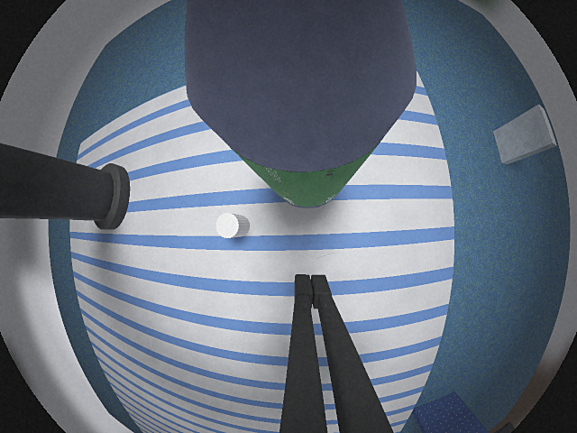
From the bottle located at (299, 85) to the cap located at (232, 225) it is 12 centimeters.
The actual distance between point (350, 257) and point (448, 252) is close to 11 centimeters.
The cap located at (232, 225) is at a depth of 14 centimeters.
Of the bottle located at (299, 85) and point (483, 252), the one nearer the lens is the bottle located at (299, 85).
